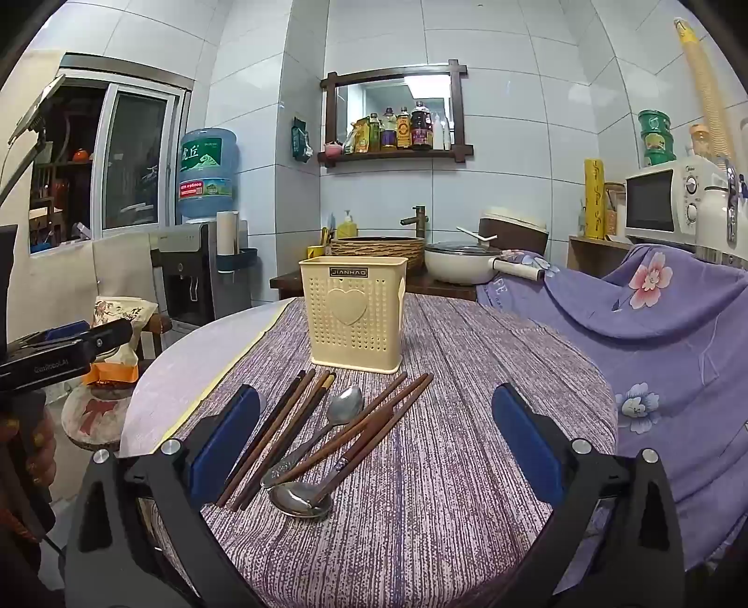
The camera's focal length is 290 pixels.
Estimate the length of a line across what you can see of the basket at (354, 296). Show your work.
Real span ≈ 13.5 cm
Opposite edges: (307, 312), (401, 315)
Span in the image = √((401 − 307)² + (315 − 312)²) = 94 px
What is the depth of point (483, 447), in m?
0.24
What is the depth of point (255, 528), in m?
0.15
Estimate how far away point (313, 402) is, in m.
0.32
